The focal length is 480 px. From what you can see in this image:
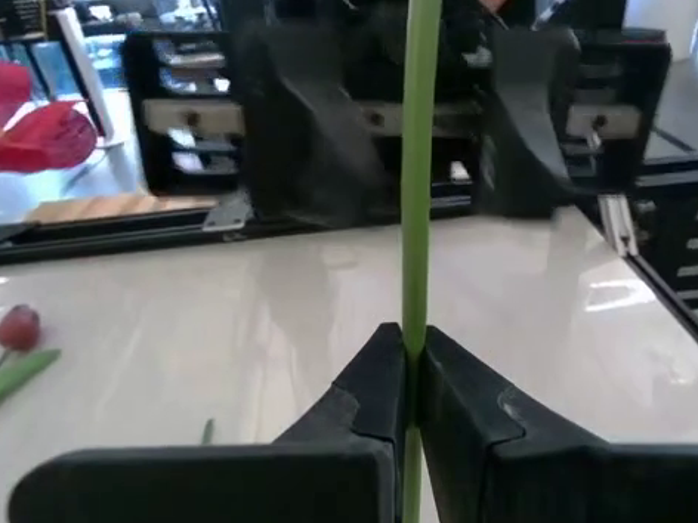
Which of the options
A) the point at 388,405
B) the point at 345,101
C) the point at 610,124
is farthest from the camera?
the point at 610,124

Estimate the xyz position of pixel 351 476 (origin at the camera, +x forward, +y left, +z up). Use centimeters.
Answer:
(3.5, 0.0, -1.6)

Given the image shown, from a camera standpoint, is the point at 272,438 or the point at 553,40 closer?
the point at 553,40

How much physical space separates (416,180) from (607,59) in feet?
0.35

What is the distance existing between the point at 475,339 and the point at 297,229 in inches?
10.34

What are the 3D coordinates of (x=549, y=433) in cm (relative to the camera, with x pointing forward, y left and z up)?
(5.9, -2.5, -2.2)

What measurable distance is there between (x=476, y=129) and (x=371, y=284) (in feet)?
1.07

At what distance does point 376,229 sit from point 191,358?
0.26 m

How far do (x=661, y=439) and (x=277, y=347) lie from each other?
0.973ft

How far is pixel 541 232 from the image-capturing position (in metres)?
0.53

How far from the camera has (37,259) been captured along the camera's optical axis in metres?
0.59

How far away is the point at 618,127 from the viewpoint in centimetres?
16.2

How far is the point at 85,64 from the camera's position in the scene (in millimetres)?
3160

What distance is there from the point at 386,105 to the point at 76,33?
371.7 cm

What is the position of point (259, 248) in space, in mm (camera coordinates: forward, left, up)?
(560, 103, 14)

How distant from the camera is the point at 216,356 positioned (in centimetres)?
42.2

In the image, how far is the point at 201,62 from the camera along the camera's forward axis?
0.15 meters

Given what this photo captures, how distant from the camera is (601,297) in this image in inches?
16.80

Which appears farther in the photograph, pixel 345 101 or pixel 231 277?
pixel 231 277

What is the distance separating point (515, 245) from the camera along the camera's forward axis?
1.668 ft

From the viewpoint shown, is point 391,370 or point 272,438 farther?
point 272,438

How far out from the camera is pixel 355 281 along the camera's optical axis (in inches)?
19.31

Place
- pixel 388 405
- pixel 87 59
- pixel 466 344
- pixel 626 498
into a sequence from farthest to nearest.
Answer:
pixel 87 59 → pixel 466 344 → pixel 388 405 → pixel 626 498
